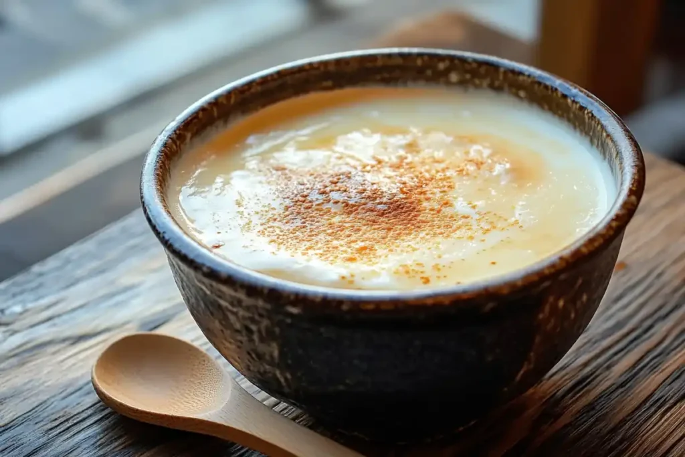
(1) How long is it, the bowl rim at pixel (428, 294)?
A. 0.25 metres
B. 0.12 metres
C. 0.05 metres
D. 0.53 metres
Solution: B. 0.12 metres
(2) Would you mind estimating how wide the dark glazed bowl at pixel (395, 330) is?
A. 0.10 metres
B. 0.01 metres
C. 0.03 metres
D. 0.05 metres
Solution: A. 0.10 metres
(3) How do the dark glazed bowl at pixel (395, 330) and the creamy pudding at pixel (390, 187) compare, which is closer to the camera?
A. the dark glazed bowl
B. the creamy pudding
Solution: A. the dark glazed bowl
